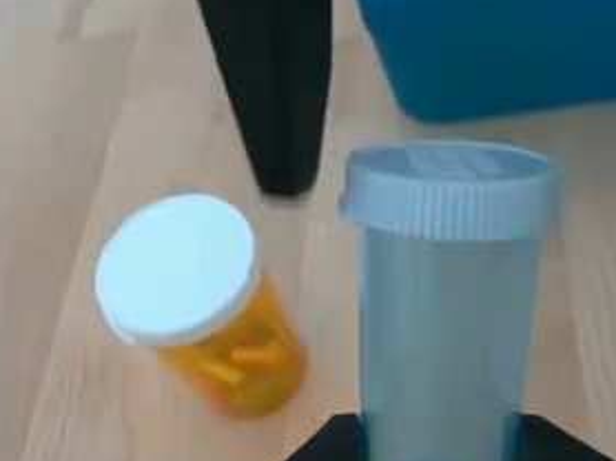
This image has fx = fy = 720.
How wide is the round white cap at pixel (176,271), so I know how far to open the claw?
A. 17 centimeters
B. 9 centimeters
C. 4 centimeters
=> C.
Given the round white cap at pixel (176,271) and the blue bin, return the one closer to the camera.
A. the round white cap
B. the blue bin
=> A.
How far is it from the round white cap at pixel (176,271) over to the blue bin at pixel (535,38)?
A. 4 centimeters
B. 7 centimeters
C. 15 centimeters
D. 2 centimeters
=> C.
